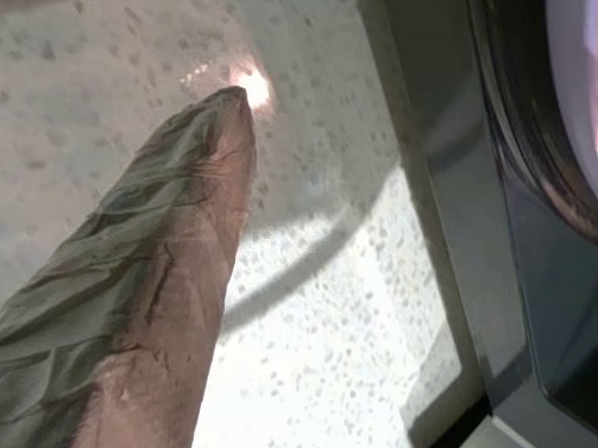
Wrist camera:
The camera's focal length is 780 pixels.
**Question:** Please tell me whether the surface at x=567, y=295 or the surface at x=558, y=216 is farther from the camera. Tell me briefly.
**Answer:** Looks like the surface at x=567, y=295.

**Question:** What's the range from the camera to the surface at x=347, y=32? I need it in centimetres. Tell me briefly.
**Answer:** About 19.1 centimeters from the camera.

**Question:** How far off is the surface at x=489, y=313 from whoever took this picture? I need it in centimetres. Tell me briefly.
**Answer:** Approximately 22.7 centimeters.

**Question:** How far does the surface at x=331, y=120 lie from the point of view of this shot? I need it in centimetres. Tell me briefly.
**Answer:** Estimated at 20.2 centimeters.

**Question:** From the surface at x=331, y=120, how far is the surface at x=347, y=32? I need it in centimetres. Tell me briefly.
**Answer:** About 2.3 centimeters.

